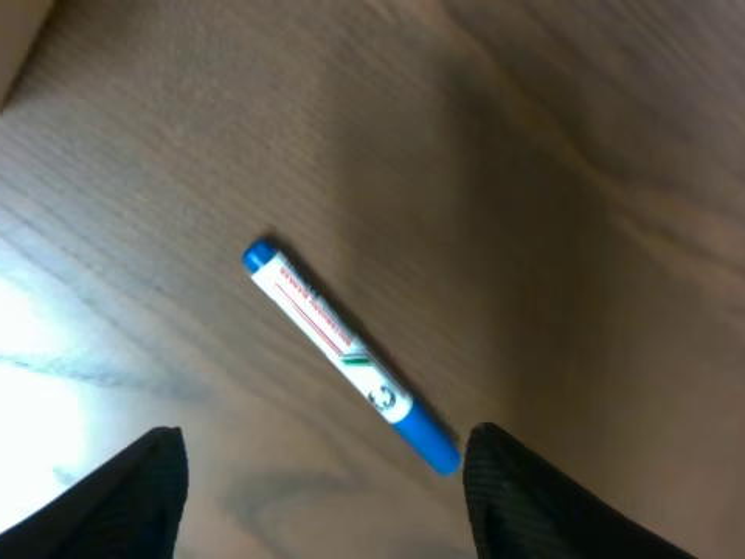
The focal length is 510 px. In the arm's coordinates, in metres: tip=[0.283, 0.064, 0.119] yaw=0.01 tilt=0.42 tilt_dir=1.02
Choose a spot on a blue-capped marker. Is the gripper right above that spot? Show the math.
Blue-capped marker: at (286, 288)
Spot straight below the gripper: (254, 334)
Gap right in the image ≈ 0.011 m
Gap up in the image ≈ 0.022 m
Image right, in the arm's axes = (cos(yaw), sin(yaw)) = (cos(0.01), sin(0.01)) = (1.000, 0.010)
Image up, in the arm's axes = (-sin(yaw), cos(yaw)) = (-0.010, 1.000)
Move = gap right · image right + gap up · image up = 0.011 · (1.000, 0.010) + 0.022 · (-0.010, 1.000) = (0.011, 0.022) m
Goal = tip + move = (0.283, 0.064) + (0.011, 0.022) = (0.294, 0.086) m
Distance to move = √(0.011² + 0.022²) = 0.025 m
Lined up (within 0.02 m)? 0.025 ≥ 0.02, so no
